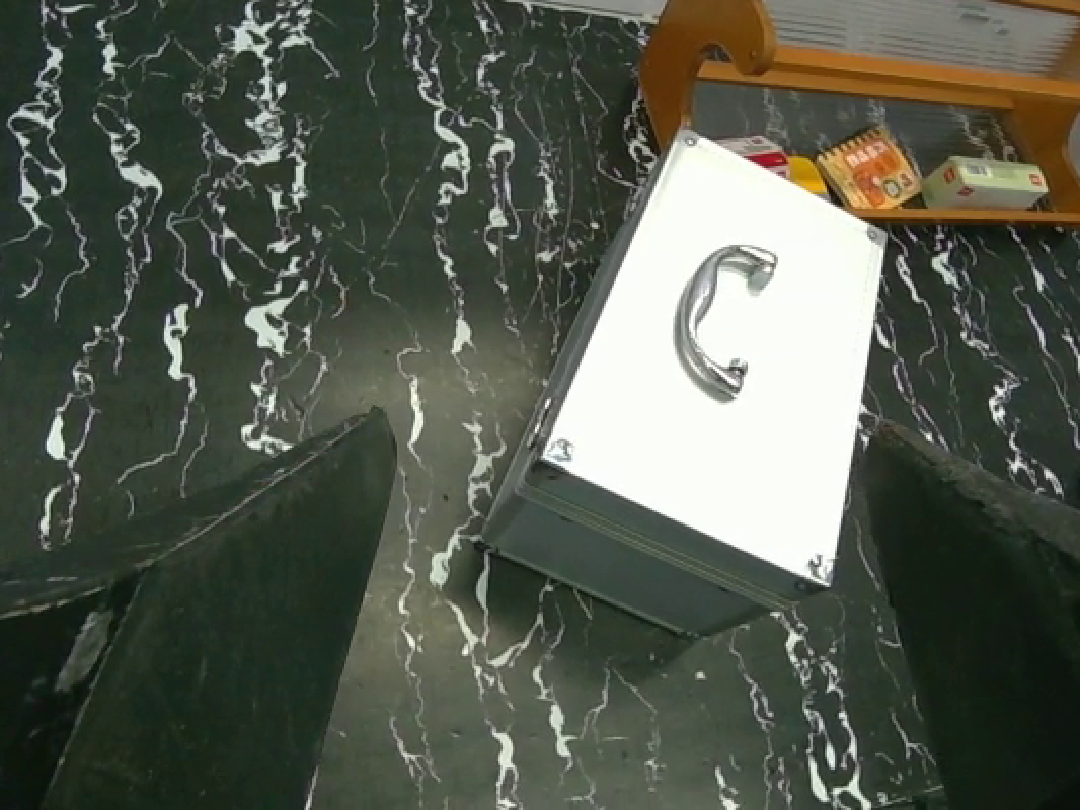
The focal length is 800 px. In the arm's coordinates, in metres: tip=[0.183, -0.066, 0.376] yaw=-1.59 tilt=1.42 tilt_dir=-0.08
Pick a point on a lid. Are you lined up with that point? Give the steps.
Lid: pixel (750, 466)
Where the gripper would land if it went straight down: (388, 671)
Offset right in the image ≈ 0.145 m
Offset up in the image ≈ 0.086 m
Image right, in the arm's axes = (cos(yaw), sin(yaw)) = (cos(-1.59), sin(-1.59)) = (-0.019, -1.000)
Image up, in the arm's axes = (-sin(yaw), cos(yaw)) = (1.000, -0.019)
Move = offset right × image right + offset up × image up = 0.145 × (-0.019, -1.000) + 0.086 × (1.000, -0.019) = (0.083, -0.147) m
New position = tip + move = (0.183, -0.066) + (0.083, -0.147) = (0.266, -0.213) m
Distance to move = √(0.083² + (-0.147)²) = 0.169 m
Lined up (within 0.02 m)? 0.169 ≥ 0.02, so no
